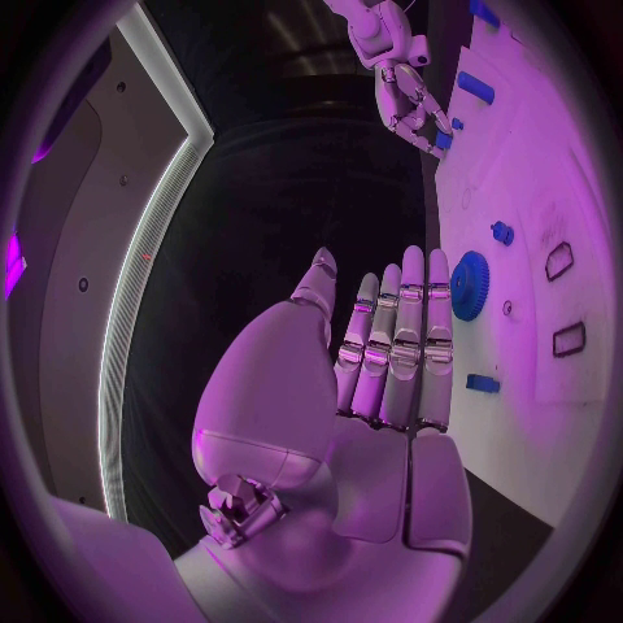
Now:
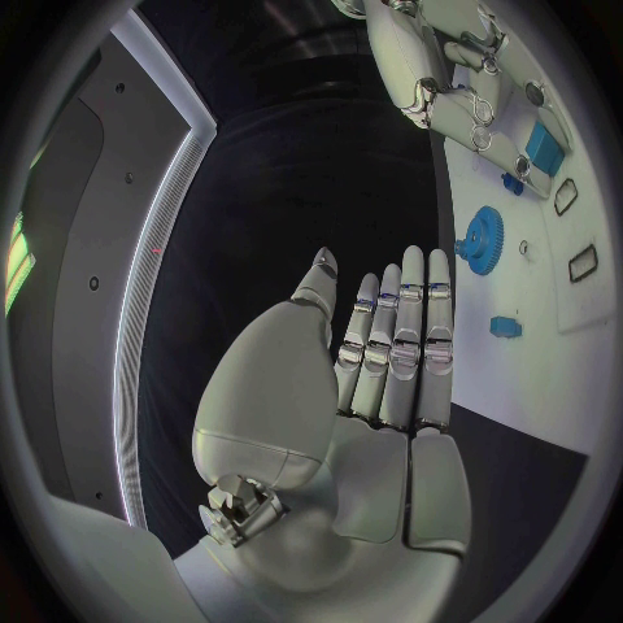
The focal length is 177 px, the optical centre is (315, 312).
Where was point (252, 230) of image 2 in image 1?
[242, 244]
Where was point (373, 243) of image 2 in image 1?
[361, 266]
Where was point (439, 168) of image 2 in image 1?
[428, 196]
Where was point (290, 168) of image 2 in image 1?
[282, 184]
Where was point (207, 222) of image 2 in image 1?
[198, 232]
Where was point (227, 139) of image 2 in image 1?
[224, 149]
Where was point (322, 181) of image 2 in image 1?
[314, 200]
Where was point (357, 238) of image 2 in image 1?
[345, 260]
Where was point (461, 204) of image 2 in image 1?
[448, 240]
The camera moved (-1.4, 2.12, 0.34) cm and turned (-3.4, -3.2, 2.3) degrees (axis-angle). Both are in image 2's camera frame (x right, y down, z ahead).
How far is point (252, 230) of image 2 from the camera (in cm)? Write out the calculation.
Match in image 1: (242, 244)
Lens distortion: too large to triangulate
Depth by eye ≈ 74.8 cm
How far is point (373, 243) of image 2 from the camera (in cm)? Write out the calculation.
Match in image 1: (361, 266)
Lens distortion: too large to triangulate
Depth by eye ≈ 58.9 cm
